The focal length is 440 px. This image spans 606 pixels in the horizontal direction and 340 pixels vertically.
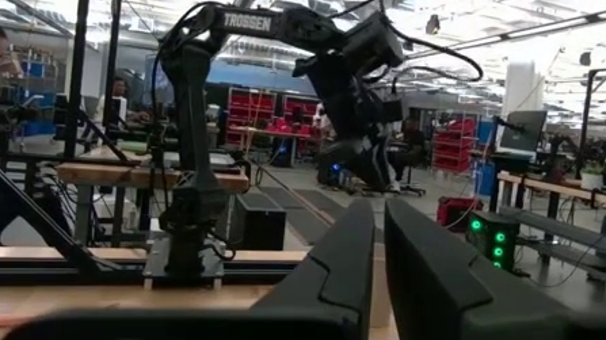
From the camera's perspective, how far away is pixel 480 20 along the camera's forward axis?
5074 mm

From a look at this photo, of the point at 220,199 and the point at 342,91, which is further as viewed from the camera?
the point at 220,199

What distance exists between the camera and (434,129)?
5385 mm

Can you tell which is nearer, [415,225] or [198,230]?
[415,225]

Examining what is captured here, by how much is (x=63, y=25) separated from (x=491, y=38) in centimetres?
479.3

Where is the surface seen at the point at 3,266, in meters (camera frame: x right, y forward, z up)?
(-0.455, 0.709, -0.146)

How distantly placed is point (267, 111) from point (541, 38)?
3.355 m

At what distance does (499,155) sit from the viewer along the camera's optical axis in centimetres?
361.7

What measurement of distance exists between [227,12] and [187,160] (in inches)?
9.81

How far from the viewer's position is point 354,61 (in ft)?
1.902

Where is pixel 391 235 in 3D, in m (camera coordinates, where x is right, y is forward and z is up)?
(0.019, 0.095, -0.014)

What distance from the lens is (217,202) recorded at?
2.502ft

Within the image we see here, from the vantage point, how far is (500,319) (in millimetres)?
54

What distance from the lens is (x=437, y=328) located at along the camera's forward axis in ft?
0.228

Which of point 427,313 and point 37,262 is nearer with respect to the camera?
point 427,313

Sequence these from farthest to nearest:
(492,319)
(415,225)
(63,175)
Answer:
(63,175), (415,225), (492,319)

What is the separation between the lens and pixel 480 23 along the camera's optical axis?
5.087m

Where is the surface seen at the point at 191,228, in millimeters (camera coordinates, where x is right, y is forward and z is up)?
(-182, 749, -95)

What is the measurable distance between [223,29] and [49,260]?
18.15 inches

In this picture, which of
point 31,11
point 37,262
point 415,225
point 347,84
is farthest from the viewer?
point 31,11

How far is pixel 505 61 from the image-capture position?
16.943ft

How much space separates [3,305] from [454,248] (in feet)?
2.345

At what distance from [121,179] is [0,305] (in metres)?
1.157
